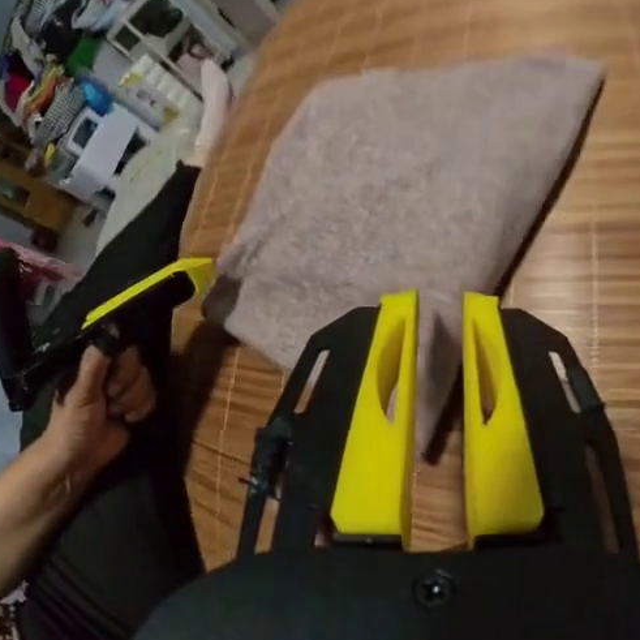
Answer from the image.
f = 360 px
Let me know the depth of the spot at column 436, row 446. (in centimetres) Use a full sentence.
Answer: From the lens, the spot at column 436, row 446 is about 33 cm away.
does the spot at column 445, row 16 exceed 20 cm in distance from the camera
Reply YES or NO.
Answer: YES
distance camera the spot at column 390, row 20
(in centimetres) Use a full sentence.
Answer: The camera depth at the spot at column 390, row 20 is 55 cm.
Need to know the nearer one: the spot at column 176, row 106 or the spot at column 411, row 8. Use a full sentence.
Answer: Comparing the spot at column 176, row 106 with the spot at column 411, row 8, the nearer to the camera is the spot at column 411, row 8.
